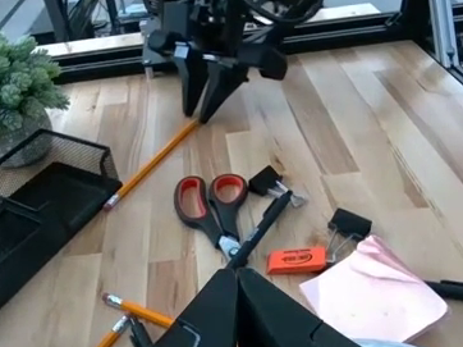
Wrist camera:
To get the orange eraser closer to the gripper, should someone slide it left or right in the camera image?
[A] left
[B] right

A

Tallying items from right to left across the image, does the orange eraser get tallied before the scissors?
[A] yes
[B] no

A

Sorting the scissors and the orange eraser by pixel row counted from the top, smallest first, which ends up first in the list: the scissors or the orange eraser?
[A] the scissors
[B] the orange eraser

A

